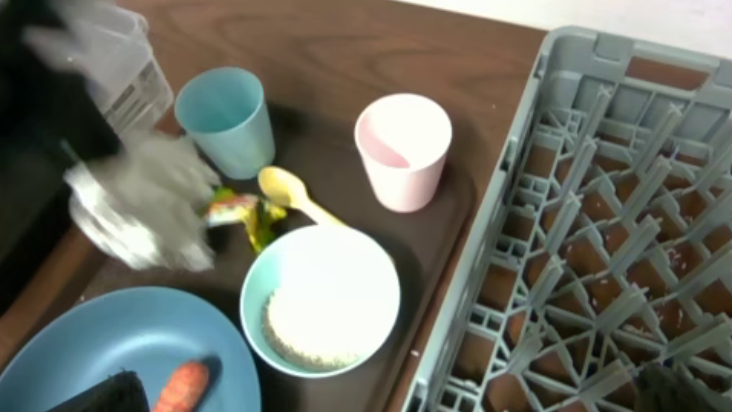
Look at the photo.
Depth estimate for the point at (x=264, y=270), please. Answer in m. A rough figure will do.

around 0.40 m

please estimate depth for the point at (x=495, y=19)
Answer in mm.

around 578 mm

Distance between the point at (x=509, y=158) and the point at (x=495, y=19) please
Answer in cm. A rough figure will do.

around 28 cm

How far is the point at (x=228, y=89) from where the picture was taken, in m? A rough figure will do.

around 0.46 m

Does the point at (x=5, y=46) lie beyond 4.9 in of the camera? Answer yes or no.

yes

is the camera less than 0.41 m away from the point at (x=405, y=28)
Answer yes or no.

no

